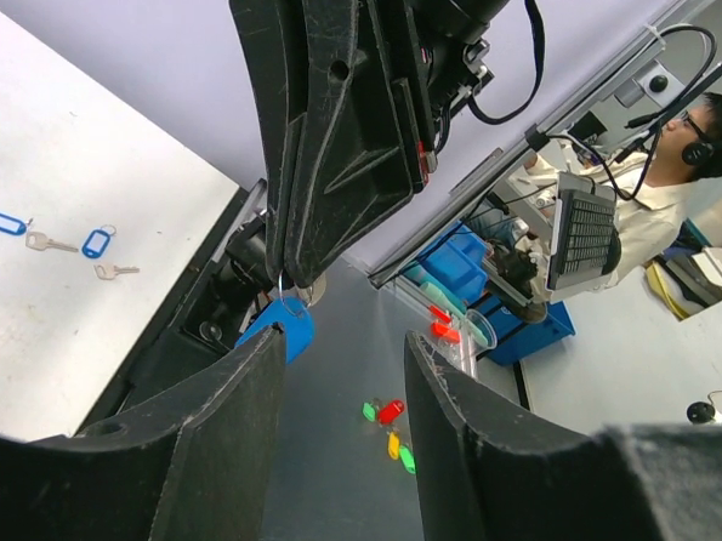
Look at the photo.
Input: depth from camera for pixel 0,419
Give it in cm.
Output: 41.3
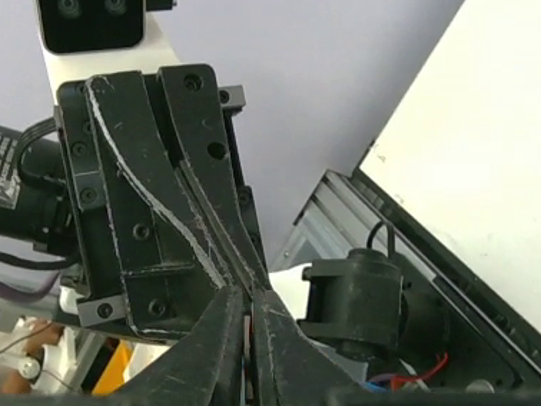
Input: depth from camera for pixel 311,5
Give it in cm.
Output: 65.9
